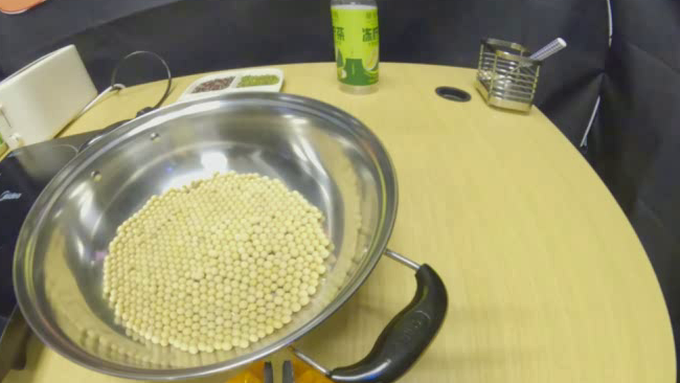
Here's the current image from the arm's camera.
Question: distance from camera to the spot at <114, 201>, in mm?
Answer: I'd say 266 mm.

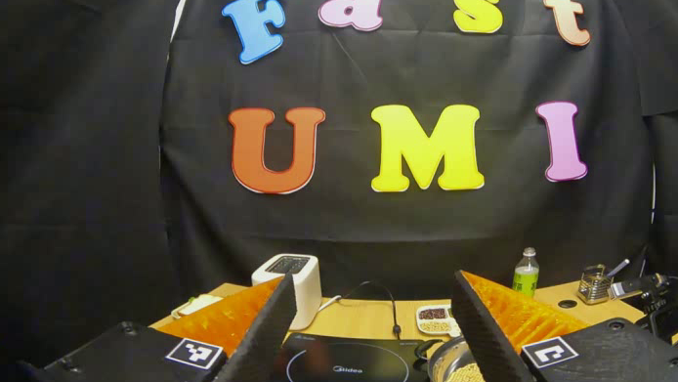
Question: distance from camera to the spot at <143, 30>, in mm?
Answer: I'd say 800 mm.

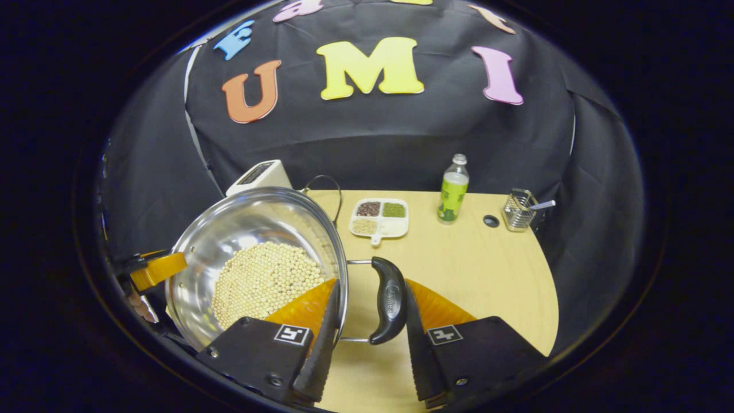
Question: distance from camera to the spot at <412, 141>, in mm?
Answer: I'd say 626 mm.

